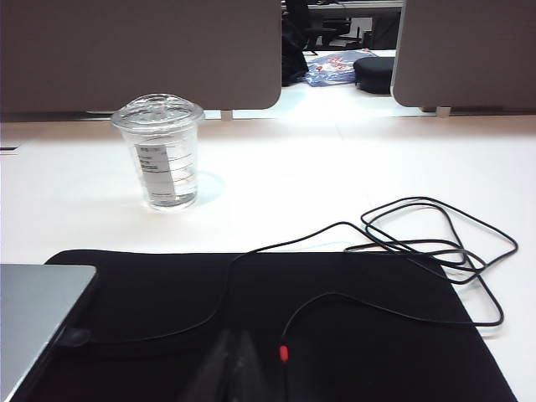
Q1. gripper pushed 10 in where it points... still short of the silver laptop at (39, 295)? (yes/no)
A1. No.

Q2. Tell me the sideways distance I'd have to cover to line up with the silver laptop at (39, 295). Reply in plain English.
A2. I need to move sideways to line up with the silver laptop at (39, 295), and the move is 17 cm to the left.

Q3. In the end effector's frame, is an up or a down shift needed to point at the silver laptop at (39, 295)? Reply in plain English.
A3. To aim directly at the silver laptop at (39, 295), the end effector must shift, in its own frame, down.

